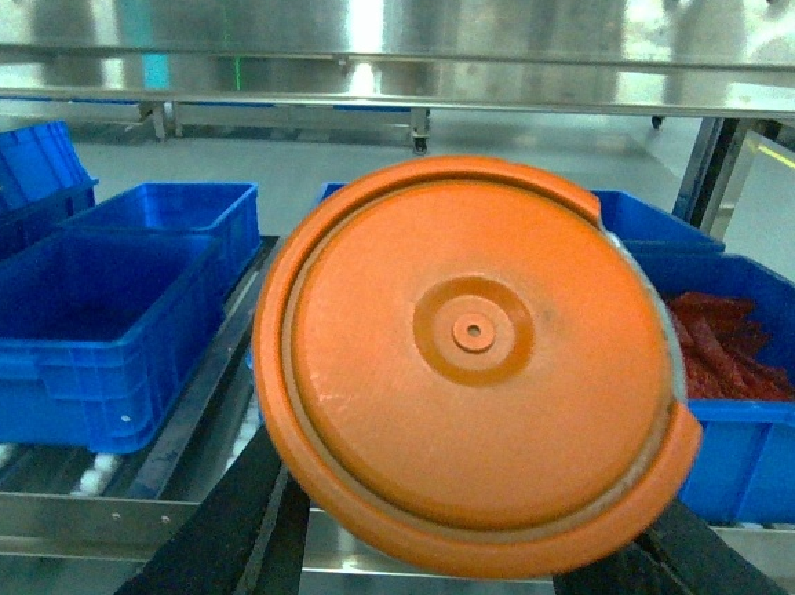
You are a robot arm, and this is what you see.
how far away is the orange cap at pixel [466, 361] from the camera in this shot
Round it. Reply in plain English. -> From where the picture was taken, the orange cap at pixel [466, 361] is about 7 centimetres away.
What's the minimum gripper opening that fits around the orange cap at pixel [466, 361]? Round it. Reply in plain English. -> The estimated width of the orange cap at pixel [466, 361] is 5 centimetres.
